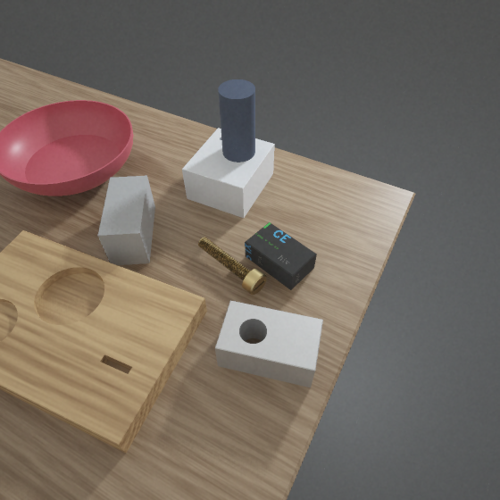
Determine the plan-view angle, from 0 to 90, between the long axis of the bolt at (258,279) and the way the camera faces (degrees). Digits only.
46

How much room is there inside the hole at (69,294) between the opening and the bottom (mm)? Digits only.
8

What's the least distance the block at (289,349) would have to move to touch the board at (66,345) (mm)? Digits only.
21

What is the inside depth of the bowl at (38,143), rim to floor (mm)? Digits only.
30

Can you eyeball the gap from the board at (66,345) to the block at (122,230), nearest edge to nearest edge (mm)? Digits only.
8

